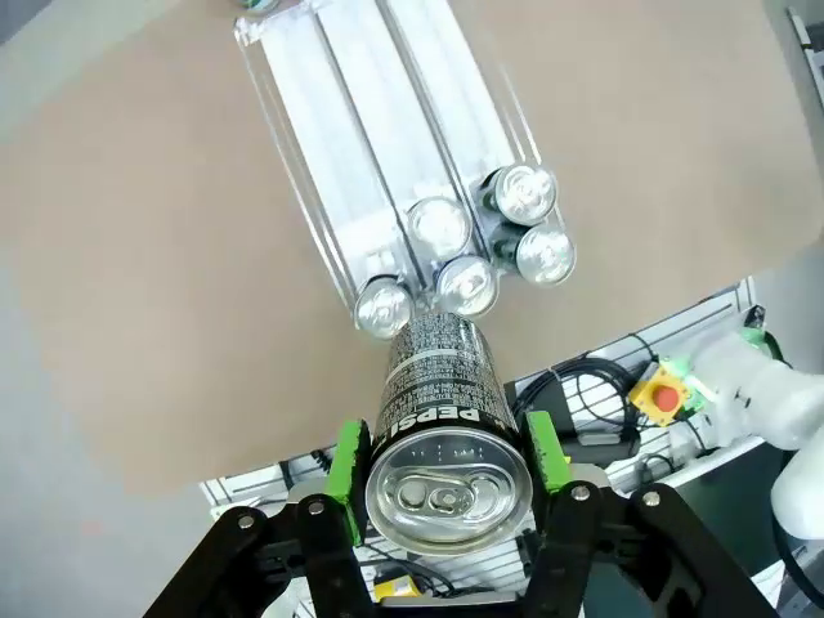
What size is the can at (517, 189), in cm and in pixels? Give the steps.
True size ≈ 5.6 cm
Edge pixels: (492, 174), (551, 209)
Apparent size = √((551 − 492)² + (209 − 174)²) = 69 px
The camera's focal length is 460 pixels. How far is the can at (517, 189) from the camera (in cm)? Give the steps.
Depth = focal length × true size ÷ apparent size = 460 × 5.6 ÷ 69 = 37.3 cm
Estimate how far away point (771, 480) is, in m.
0.705
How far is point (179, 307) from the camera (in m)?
0.522
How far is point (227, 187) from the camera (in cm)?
48.8
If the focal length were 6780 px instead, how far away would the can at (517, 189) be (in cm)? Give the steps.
Depth = focal length × true size ÷ apparent size = 6780 × 5.6 ÷ 69 = 550.3 cm
